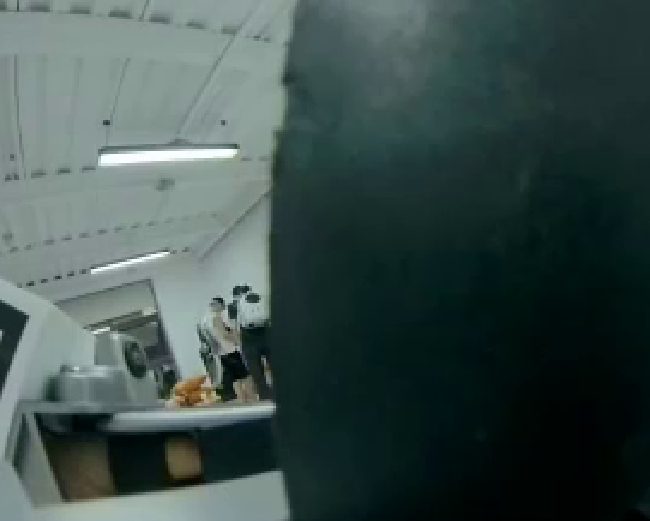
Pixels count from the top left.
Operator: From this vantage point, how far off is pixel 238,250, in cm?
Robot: It's 586.0 cm away.
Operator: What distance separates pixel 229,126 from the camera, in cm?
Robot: Looks like 355.8 cm.
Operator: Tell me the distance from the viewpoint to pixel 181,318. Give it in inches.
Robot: 249.1 in.
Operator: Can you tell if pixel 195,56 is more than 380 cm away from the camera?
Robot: no
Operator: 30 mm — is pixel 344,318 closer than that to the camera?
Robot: no
